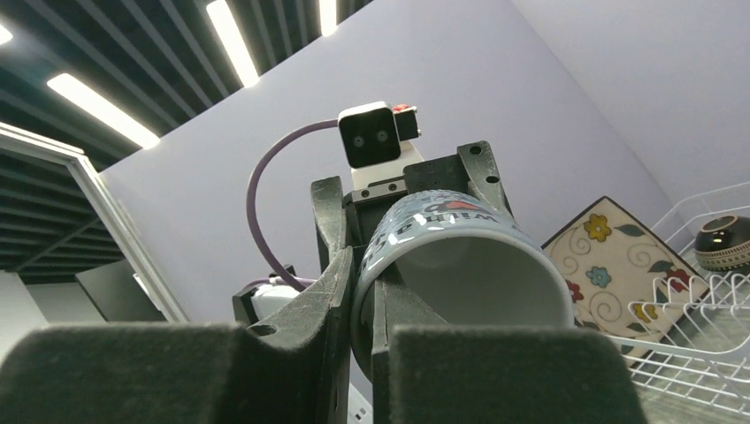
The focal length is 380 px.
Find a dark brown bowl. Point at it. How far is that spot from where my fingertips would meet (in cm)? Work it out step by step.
Where the fingertips would meet: at (367, 258), depth ≈ 14.9 cm
Dark brown bowl: at (723, 238), depth ≈ 61.1 cm
Forward = object depth - fingertip depth = 61.1 - 14.9 = 46.2 cm
Right of the fingertips ≈ 55.5 cm
Down from the fingertips ≈ 2.8 cm
Distance = √(forward² + right² + down²) = √(46.2² + 55.5² + 2.8²) = 72.3 cm
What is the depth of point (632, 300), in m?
0.600
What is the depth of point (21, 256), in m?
3.543
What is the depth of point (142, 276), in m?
0.779
